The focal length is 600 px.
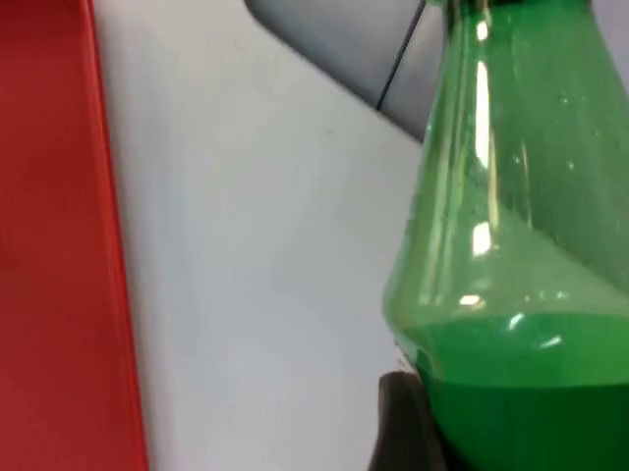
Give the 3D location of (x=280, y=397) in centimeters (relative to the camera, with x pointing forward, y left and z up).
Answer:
(34.6, 1.9, -8.4)

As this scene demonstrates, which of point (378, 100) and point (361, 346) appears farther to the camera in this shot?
point (378, 100)

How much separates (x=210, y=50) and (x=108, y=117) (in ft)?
0.260

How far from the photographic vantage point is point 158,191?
14.47 inches

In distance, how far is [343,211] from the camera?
377 mm

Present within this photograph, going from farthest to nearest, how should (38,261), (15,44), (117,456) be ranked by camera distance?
(15,44) → (38,261) → (117,456)

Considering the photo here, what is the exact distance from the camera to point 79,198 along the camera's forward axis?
1.174 ft

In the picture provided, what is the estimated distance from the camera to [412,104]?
39.4 centimetres

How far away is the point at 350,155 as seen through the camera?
0.386m

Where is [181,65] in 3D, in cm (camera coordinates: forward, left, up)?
(38.9, 8.5, 12.1)

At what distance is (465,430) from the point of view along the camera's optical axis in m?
0.096

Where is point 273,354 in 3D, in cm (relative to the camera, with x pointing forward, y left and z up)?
(35.1, 2.3, -6.0)

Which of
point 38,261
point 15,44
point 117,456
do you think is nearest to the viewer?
point 117,456

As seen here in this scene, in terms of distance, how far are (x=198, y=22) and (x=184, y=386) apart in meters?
0.235

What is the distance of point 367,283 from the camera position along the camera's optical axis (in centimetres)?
36.7

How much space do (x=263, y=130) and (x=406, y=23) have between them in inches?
4.27

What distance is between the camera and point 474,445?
9.5 cm

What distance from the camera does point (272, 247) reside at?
14.43 inches

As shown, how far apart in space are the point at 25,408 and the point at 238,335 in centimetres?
12.0

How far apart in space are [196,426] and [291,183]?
156mm

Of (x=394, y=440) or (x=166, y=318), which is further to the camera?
(x=166, y=318)

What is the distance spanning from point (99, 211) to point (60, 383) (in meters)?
0.100

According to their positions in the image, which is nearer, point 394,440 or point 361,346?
point 394,440
